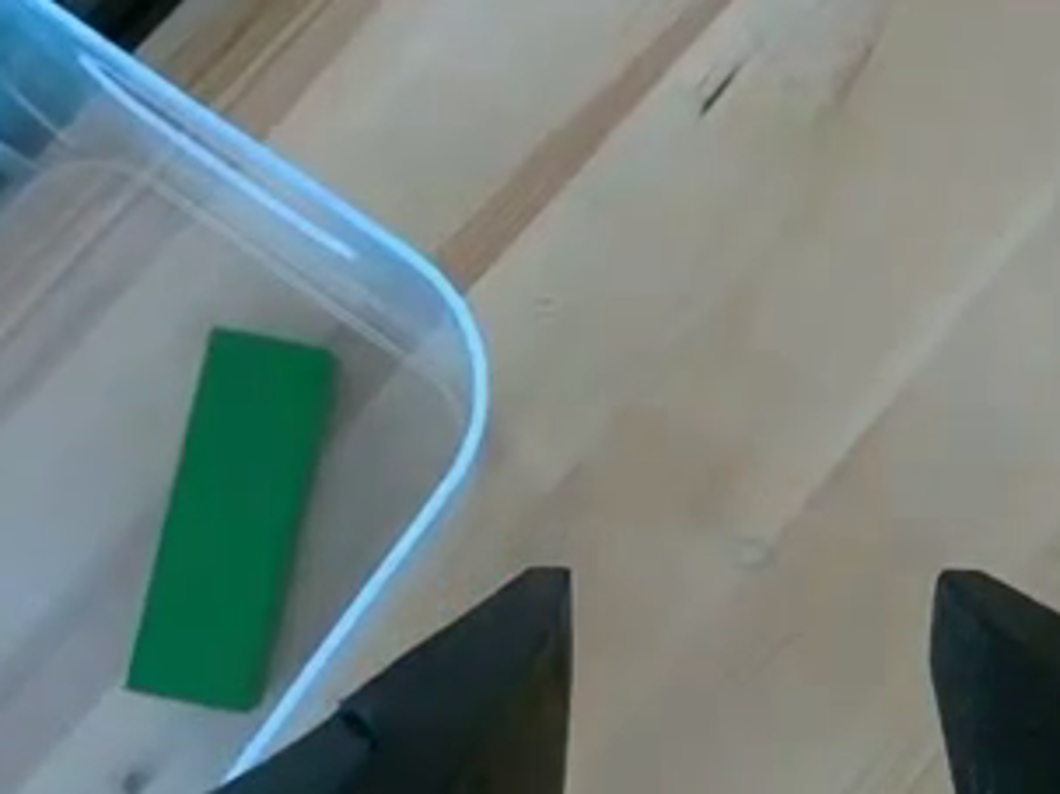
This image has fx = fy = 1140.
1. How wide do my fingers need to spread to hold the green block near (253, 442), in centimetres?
Maybe 2.6 cm.
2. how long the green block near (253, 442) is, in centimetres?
close to 7.6 cm
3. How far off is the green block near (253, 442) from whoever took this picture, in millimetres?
Roughly 235 mm.
